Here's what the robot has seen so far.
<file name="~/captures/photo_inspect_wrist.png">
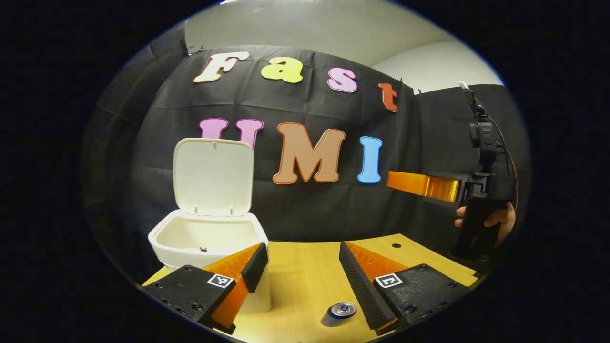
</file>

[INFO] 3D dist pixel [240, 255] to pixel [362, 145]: 78 centimetres
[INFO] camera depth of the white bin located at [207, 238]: 28 centimetres
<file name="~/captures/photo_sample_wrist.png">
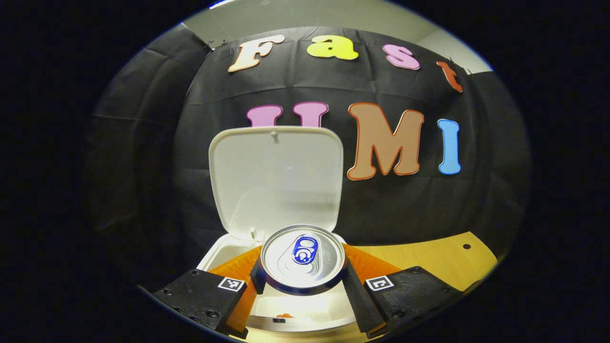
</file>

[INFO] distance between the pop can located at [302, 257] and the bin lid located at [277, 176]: 14 centimetres
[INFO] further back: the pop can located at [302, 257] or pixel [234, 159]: pixel [234, 159]
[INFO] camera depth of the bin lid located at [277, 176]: 22 centimetres
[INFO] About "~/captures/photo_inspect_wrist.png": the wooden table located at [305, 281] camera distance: 35 centimetres
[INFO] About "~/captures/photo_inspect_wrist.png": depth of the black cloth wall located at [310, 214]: 73 centimetres
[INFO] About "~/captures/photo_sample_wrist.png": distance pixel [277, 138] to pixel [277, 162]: 4 centimetres
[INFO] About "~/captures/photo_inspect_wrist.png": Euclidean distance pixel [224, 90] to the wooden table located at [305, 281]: 96 centimetres
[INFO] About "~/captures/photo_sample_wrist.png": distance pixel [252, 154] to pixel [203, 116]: 60 centimetres
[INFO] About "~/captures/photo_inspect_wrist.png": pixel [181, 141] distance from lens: 23 centimetres
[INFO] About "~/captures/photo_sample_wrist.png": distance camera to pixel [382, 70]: 44 centimetres
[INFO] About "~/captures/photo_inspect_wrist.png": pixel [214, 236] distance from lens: 29 centimetres
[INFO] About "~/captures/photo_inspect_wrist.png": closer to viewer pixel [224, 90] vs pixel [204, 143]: pixel [204, 143]
